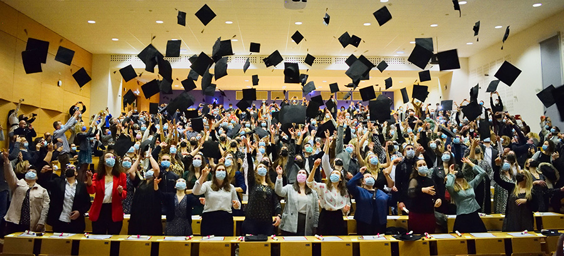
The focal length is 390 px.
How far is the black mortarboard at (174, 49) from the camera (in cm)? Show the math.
Edge pixels: (173, 39), (173, 57)
Real span ~ 31.3 cm
Apparent span = 57 - 39 = 18 px
Distance from the camera = focal length * real span / apparent span = 390 * 31.3 / 18 = 678.2 cm
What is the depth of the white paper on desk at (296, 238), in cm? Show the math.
Edge pixels: (282, 238), (306, 238)
Real span ~ 25.7 cm
Apparent span = 306 - 282 = 24 px
Distance from the camera = focal length * real span / apparent span = 390 * 25.7 / 24 = 417.6 cm
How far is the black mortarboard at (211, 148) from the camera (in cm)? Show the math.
Edge pixels: (201, 150), (220, 150)
Real span ~ 26.9 cm
Apparent span = 220 - 201 = 19 px
Distance from the camera = focal length * real span / apparent span = 390 * 26.9 / 19 = 552.2 cm
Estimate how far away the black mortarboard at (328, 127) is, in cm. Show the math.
Edge pixels: (316, 135), (336, 124)
Real span ~ 36.3 cm
Apparent span = sqrt((336 - 316)**2 + (135 - 124)**2) = 23 px
Distance from the camera = focal length * real span / apparent span = 390 * 36.3 / 23 = 615.5 cm
